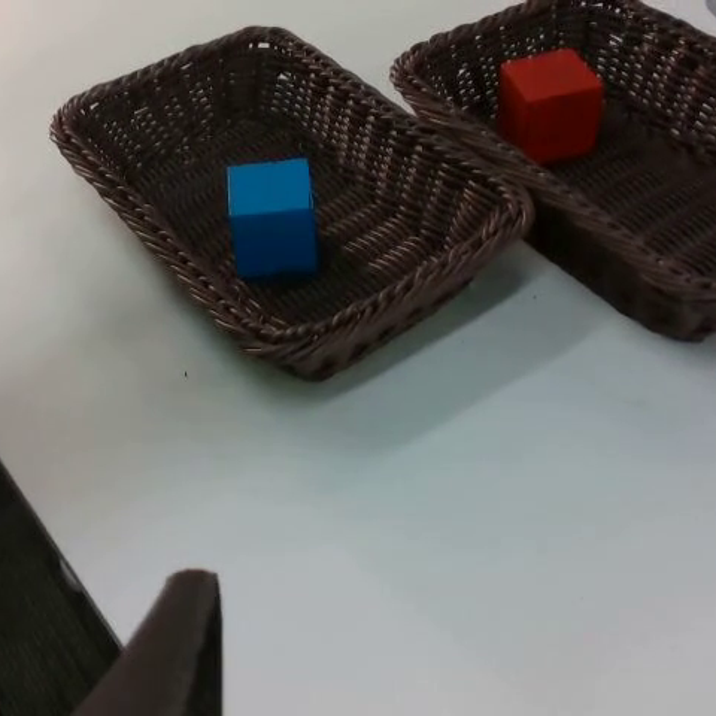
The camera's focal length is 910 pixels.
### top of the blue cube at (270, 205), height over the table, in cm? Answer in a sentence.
Its top is 6.1 centimetres up.

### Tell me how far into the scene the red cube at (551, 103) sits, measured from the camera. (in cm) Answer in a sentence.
The depth is 57.1 centimetres.

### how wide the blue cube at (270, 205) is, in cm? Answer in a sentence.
I'd put it at 4.9 centimetres.

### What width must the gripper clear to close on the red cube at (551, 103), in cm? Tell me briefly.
6.4 centimetres wide.

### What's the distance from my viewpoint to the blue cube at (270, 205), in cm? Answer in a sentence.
The blue cube at (270, 205) sits about 52.9 centimetres away.

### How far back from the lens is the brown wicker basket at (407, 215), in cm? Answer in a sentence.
That's 58.2 centimetres.

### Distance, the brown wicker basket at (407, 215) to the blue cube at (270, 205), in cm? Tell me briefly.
Roughly 10.3 centimetres in a straight line.

